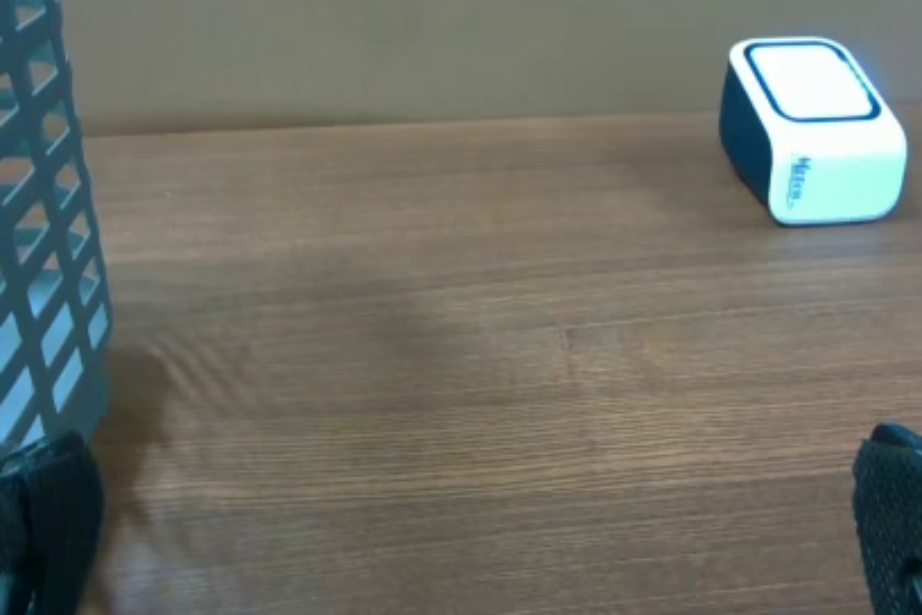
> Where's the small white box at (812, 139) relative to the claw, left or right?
right
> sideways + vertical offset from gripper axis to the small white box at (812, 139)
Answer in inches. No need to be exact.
right by 8, then down by 3
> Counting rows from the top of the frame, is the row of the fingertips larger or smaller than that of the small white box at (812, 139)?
larger
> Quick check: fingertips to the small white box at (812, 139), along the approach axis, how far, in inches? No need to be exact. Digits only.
14
